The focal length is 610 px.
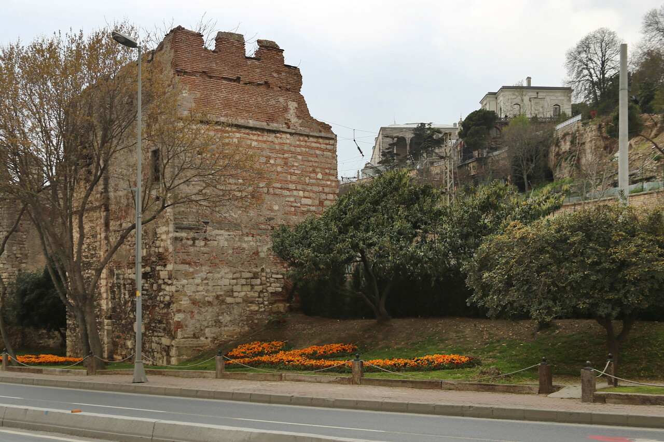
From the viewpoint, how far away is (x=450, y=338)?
17.7m

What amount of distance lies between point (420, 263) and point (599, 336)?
5211mm

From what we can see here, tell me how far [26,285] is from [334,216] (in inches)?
774

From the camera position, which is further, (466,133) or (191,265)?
(466,133)

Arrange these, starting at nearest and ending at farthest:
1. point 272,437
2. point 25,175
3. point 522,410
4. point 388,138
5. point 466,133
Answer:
point 272,437 < point 522,410 < point 25,175 < point 466,133 < point 388,138

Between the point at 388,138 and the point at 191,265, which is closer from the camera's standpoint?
the point at 191,265

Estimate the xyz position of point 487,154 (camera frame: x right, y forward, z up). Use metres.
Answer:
(15.98, 62.09, 6.86)

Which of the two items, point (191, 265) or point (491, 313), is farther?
point (191, 265)

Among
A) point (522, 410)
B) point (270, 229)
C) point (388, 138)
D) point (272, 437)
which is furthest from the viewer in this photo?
point (388, 138)

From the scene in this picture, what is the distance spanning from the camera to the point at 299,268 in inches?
747

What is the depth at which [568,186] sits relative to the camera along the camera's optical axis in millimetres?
44312

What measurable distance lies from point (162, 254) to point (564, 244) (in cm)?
1343

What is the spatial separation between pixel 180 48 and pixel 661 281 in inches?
659

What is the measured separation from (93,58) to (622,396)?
677 inches

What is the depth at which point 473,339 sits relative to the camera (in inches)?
680

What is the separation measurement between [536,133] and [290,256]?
45.9 m

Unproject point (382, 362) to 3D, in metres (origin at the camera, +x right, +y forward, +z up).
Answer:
(1.30, 15.70, -3.67)

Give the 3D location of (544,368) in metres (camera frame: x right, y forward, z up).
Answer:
(4.21, 11.96, -2.92)

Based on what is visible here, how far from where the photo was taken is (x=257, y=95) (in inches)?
906

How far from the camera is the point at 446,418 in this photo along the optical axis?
10266 millimetres

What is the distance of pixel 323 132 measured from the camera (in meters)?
24.6

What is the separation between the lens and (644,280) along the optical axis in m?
12.9

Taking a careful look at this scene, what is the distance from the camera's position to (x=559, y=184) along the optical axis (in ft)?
165
